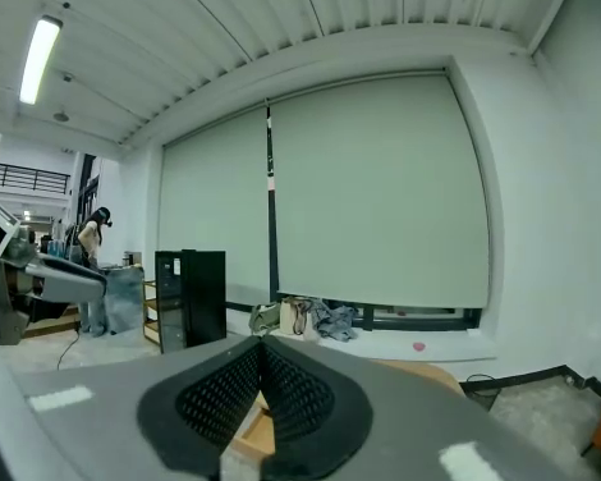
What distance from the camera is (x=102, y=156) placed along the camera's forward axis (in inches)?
80.00

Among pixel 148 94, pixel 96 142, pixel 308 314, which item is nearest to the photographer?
pixel 308 314

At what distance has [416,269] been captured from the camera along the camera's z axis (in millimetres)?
1323

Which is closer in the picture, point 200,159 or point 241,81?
point 241,81

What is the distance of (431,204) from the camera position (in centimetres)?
128.5

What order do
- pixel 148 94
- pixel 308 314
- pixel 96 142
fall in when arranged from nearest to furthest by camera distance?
pixel 308 314
pixel 148 94
pixel 96 142

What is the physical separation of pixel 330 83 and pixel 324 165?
0.793 m

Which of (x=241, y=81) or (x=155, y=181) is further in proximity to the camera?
(x=155, y=181)

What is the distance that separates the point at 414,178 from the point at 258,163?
1322 millimetres

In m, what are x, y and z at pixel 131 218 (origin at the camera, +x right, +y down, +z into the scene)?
(-2.450, -0.337, 2.144)

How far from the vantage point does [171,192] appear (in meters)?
2.121

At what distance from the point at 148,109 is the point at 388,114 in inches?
107.86

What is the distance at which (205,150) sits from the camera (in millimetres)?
1941

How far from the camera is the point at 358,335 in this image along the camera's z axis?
1.395m

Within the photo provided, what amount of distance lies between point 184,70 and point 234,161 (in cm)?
113.0

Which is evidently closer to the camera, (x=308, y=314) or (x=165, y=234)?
(x=308, y=314)

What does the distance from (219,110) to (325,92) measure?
112.8 cm

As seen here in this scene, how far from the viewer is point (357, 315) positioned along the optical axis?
63.41 inches

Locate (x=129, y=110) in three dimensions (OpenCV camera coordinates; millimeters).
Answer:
(-2123, -1731, 1599)

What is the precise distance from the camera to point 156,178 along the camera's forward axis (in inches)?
84.47

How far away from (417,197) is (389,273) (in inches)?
22.68

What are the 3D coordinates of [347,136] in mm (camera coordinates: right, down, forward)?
(400, -839, 1474)

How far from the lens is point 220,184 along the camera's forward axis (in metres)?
1.865
